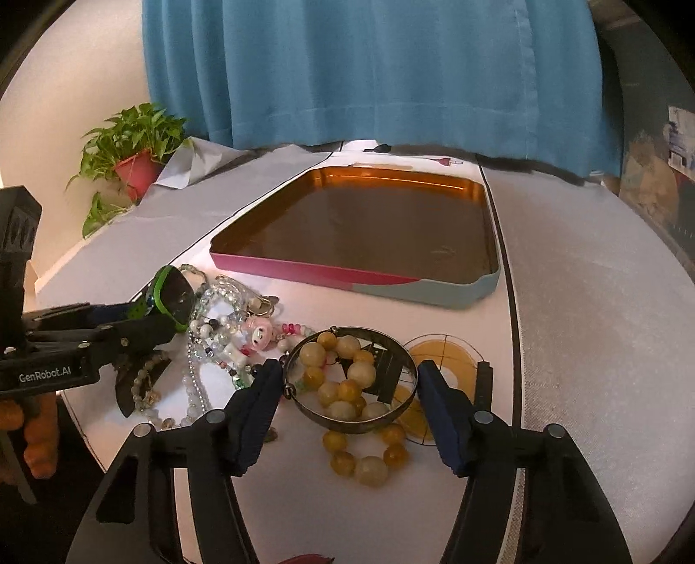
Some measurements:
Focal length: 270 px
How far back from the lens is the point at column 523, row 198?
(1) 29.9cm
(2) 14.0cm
1
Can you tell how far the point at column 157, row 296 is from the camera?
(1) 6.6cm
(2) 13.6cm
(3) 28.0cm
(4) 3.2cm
2
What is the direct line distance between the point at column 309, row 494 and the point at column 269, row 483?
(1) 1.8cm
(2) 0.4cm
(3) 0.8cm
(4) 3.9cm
1
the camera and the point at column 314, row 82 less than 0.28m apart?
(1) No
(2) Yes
1
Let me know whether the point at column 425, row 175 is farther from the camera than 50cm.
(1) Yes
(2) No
2
